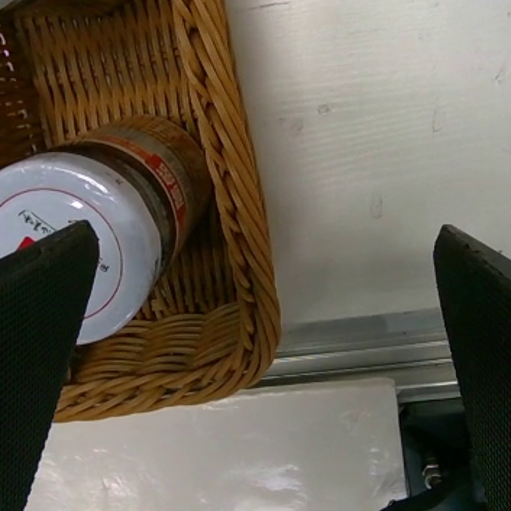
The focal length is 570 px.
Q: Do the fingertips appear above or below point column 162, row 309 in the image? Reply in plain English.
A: In the image, the fingertips are above point column 162, row 309.
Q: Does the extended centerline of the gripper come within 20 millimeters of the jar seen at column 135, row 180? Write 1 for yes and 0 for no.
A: 0
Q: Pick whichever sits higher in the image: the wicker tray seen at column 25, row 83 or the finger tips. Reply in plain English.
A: In the image, the wicker tray seen at column 25, row 83 appears higher than the finger tips.
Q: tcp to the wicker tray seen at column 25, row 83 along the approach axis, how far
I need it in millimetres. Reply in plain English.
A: The remaining forward travel before the fingers are even with the wicker tray seen at column 25, row 83 is 110 millimeters.
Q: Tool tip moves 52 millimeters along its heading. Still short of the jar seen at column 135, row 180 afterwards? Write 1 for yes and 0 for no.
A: 0
